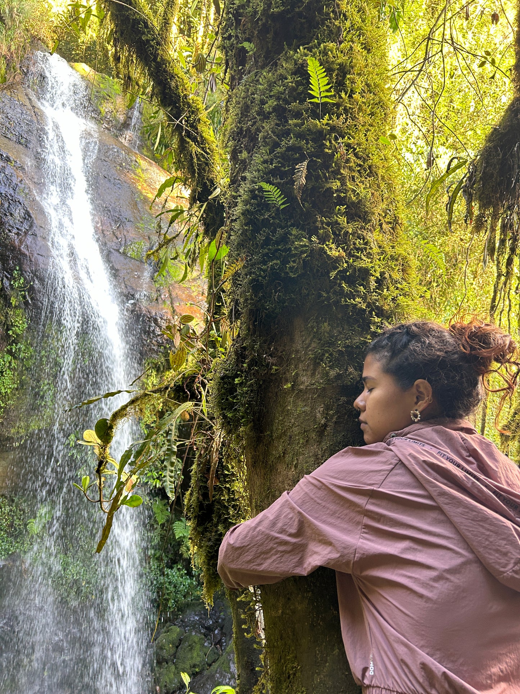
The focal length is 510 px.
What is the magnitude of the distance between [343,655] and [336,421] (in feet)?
1.78

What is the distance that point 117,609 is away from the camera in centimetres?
688

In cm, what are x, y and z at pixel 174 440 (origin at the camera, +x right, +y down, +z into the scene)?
(-31, 34, 186)

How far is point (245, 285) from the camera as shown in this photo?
63.8 inches

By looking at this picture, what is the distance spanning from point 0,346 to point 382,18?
6707mm

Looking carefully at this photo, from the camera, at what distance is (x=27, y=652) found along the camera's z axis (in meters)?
6.51

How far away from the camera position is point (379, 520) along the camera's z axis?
41.7 inches

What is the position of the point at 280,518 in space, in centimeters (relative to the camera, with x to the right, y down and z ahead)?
(5, 39, 114)

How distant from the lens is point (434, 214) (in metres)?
4.81

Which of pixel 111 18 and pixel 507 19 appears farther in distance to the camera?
pixel 111 18

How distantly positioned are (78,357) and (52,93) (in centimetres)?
610

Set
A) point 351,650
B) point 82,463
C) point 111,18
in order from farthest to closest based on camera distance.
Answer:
point 82,463 → point 111,18 → point 351,650

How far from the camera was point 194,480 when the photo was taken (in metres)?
2.41

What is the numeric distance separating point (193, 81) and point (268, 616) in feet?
8.04

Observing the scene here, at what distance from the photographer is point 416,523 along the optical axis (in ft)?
3.37

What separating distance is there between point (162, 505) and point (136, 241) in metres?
4.50

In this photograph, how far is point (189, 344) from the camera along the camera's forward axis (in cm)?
233

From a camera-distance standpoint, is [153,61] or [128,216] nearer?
[153,61]

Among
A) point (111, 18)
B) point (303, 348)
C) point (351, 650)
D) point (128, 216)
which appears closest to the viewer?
point (351, 650)

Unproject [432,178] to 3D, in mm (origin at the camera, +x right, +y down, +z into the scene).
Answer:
(1622, -1588, 4773)

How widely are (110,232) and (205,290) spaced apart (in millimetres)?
3182

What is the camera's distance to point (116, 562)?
704 cm

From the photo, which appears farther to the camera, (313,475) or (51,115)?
(51,115)
